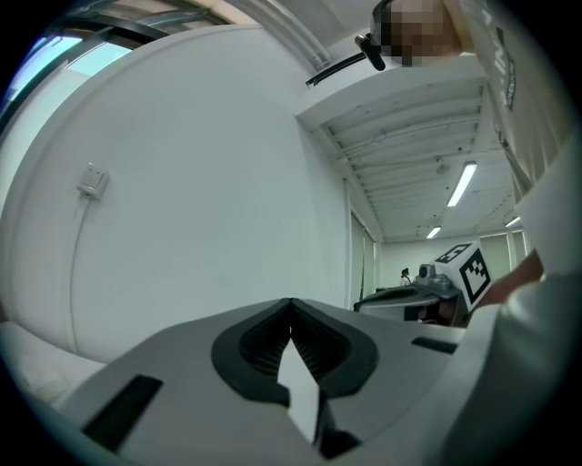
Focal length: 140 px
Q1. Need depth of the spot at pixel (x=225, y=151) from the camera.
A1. ~518 mm

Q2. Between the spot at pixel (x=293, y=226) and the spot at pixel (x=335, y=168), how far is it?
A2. ~1199 mm

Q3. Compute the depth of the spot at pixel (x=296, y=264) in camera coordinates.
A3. ~813 mm

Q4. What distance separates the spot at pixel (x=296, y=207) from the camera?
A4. ~870 mm

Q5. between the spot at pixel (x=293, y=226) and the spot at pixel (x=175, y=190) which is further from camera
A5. The spot at pixel (x=293, y=226)

